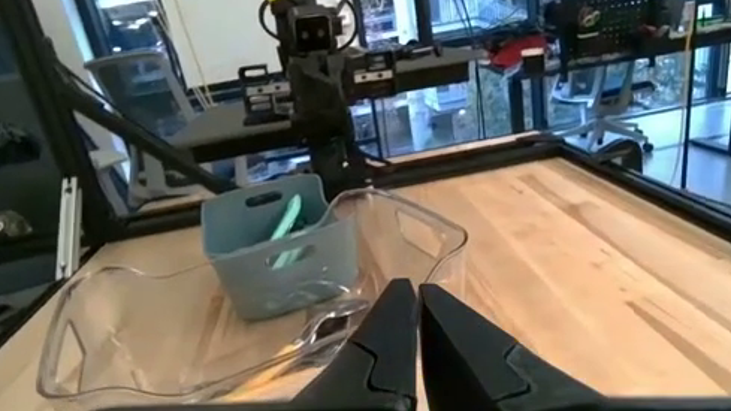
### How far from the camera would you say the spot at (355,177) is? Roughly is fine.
I'd estimate 76 cm.

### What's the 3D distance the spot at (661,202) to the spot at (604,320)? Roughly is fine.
About 24 cm, straight-line.

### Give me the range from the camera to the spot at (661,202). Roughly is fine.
About 54 cm from the camera.

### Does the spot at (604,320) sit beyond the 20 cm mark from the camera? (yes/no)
yes

